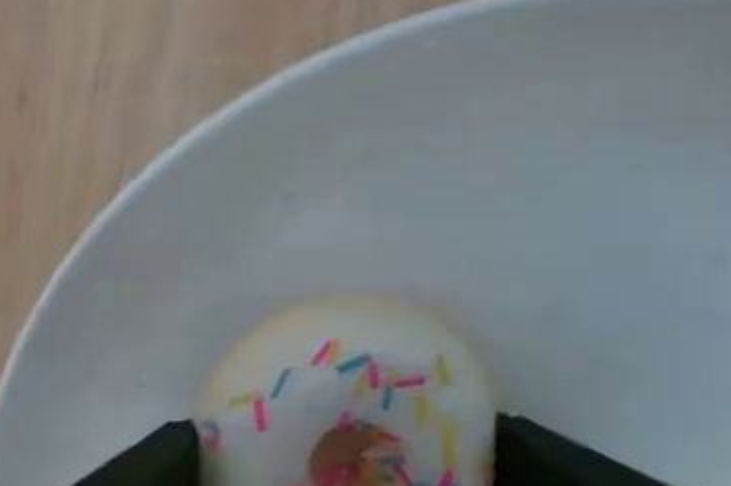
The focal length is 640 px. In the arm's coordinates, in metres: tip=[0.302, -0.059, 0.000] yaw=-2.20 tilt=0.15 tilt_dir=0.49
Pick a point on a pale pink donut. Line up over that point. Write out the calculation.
Pale pink donut: pixel (346, 459)
Going straight down, the gripper lands at: (337, 431)
Error right in the image ≈ 0.002 m
Error up in the image ≈ 0.004 m
Image right, in the arm's axes = (cos(yaw), sin(yaw)) = (cos(-2.20), sin(-2.20)) = (-0.589, -0.808)
Image up, in the arm's axes = (-sin(yaw), cos(yaw)) = (0.808, -0.589)
Move = error right × image right + error up × image up = 0.002 × (-0.589, -0.808) + 0.004 × (0.808, -0.589) = (0.002, -0.004) m
New position = tip + move = (0.302, -0.059) + (0.002, -0.004) = (0.304, -0.063) m
Distance to move = √(0.002² + (-0.004)²) = 0.004 m
Lined up to begin with (within 0.02 m)? 0.004 < 0.02, so yes
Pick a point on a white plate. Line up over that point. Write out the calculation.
White plate: pixel (668, 194)
Going straight down, the gripper lands at: (337, 431)
Error right in the image ≈ 0.045 m
Error up in the image ≈ 0.042 m
Image right, in the arm's axes = (cos(yaw), sin(yaw)) = (cos(-2.20), sin(-2.20)) = (-0.589, -0.808)
Image up, in the arm's axes = (-sin(yaw), cos(yaw)) = (0.808, -0.589)
Move = error right × image right + error up × image up = 0.045 × (-0.589, -0.808) + 0.042 × (0.808, -0.589) = (0.007, -0.061) m
New position = tip + move = (0.302, -0.059) + (0.007, -0.061) = (0.309, -0.120) m
Distance to move = √(0.007² + (-0.061)²) = 0.061 m
Lined up to begin with (within 0.02 m)? 0.061 ≥ 0.02, so no
